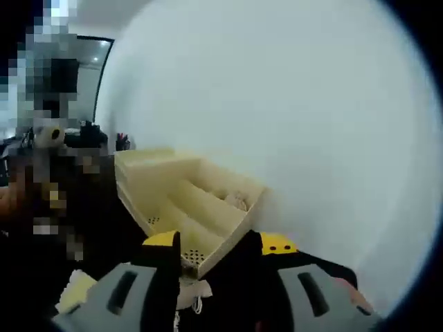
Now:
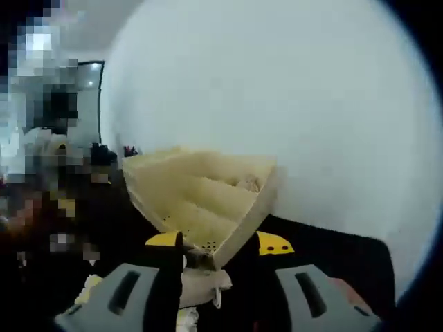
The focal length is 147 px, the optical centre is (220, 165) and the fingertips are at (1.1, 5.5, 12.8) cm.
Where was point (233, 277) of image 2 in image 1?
[212, 287]
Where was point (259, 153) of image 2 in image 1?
[252, 173]
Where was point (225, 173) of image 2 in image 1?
[215, 183]
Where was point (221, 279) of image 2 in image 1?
[202, 288]
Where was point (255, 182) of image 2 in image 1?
[244, 201]
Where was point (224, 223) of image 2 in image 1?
[212, 237]
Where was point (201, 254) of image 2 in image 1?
[189, 265]
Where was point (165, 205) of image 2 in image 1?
[154, 207]
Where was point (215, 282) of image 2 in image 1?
[198, 290]
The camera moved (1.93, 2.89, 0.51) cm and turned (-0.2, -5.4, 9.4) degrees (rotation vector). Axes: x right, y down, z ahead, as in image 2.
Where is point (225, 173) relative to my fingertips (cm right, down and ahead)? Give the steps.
Match in image 1: (215, 183)
Lens distortion: small
Without the rotation = (215, 183) rotated by (0.2, 5.4, -9.4) degrees = (232, 182)
Parallax in y = 182 - 173 = 9 px, too small to triangulate
Depth ≈ 39.0 cm
Right of the camera ≈ 1.6 cm
Down from the camera ≈ 2.0 cm
From the fingertips = (right, down, depth) - fingertips = (1.6, 2.0, 39.0) - (1.1, 5.5, 12.8) = (0.5, -3.5, 26.2) cm
Would closing now pinch that exact spot? no
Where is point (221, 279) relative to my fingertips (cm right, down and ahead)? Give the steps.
Match in image 1: (202, 288)
Lens distortion: too large to triangulate
Depth ≈ 15.1 cm
Right of the camera ≈ 0.1 cm
Down from the camera ≈ 15.1 cm
From the fingertips = (right, down, depth) - fingertips = (0.1, 15.1, 15.1) - (1.1, 5.5, 12.8) = (-1.0, 9.6, 2.3) cm
Would closing now pinch that exact spot? no
